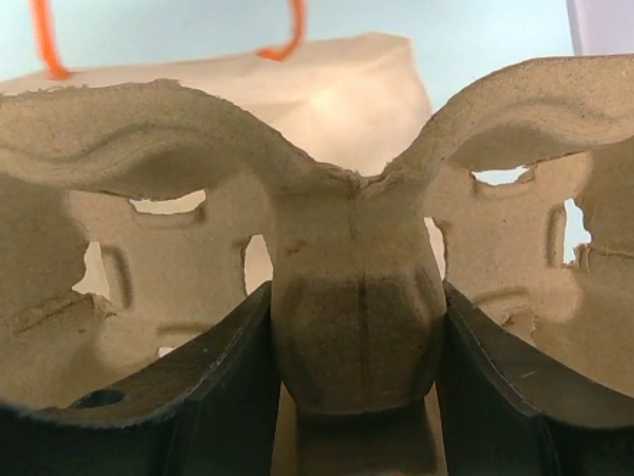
Please compare the surface at (548, 463) and the surface at (318, 187) and say which is nearer to the camera. Answer in a sentence. Answer: The nearer one is the surface at (548, 463).
i need the depth for the surface at (288, 433)
Tell me briefly. Answer: Roughly 131 mm.
Of the surface at (463, 470) and the surface at (33, 368), which has the smaller depth? Tell me briefly. Answer: The surface at (463, 470), by the look of it.
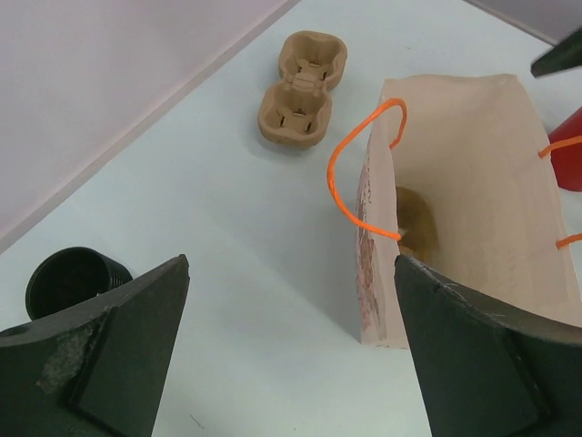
Please compare the surface at (540, 336) and the surface at (165, 155) and say which is nearer to the camera. Answer in a sentence. Answer: The nearer one is the surface at (540, 336).
i need the depth for the surface at (450, 203)
Tell me briefly. Answer: Roughly 448 mm.
Of the surface at (514, 312) and the surface at (159, 101), which has the smaller depth? Tell me briefly. Answer: The surface at (514, 312), by the look of it.
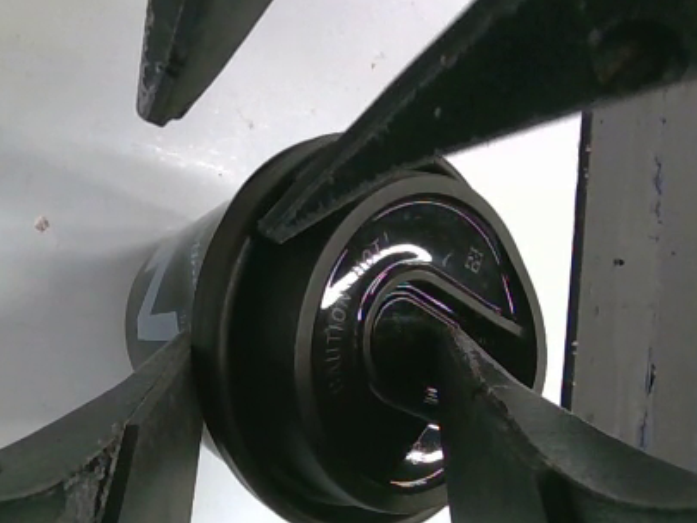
Please compare the surface at (250, 391) and the surface at (209, 35) and say which is nearer to the camera. Answer in a sentence. Answer: The nearer one is the surface at (209, 35).
i need the depth for the surface at (463, 451)
Tell me briefly. Answer: Roughly 121 mm.
Of the surface at (684, 90) and the surface at (37, 467), which has the smaller depth? Tell me briefly. Answer: The surface at (37, 467), by the look of it.
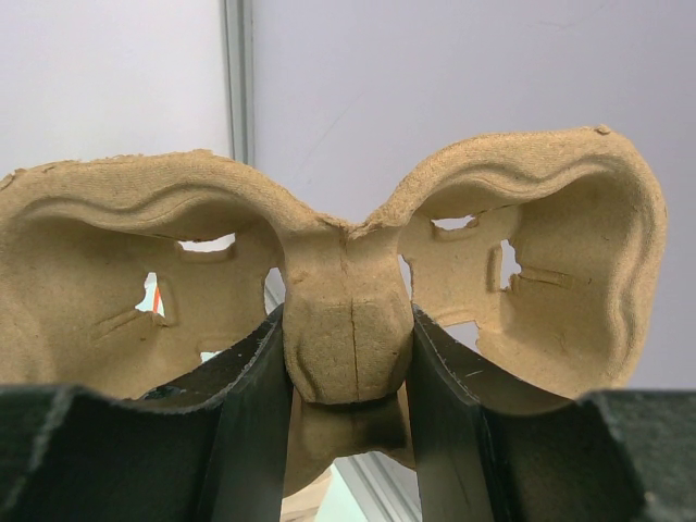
Please compare the surface at (32, 232) and the surface at (359, 46) and say which is nearer to the camera. Answer in a sentence. Answer: The nearer one is the surface at (32, 232).
i need the depth for the surface at (225, 427)
Tell me briefly. Answer: Roughly 61 mm.
Of the surface at (166, 58) and the surface at (406, 126), which has the smaller depth? Tell me briefly. Answer: The surface at (406, 126), by the look of it.
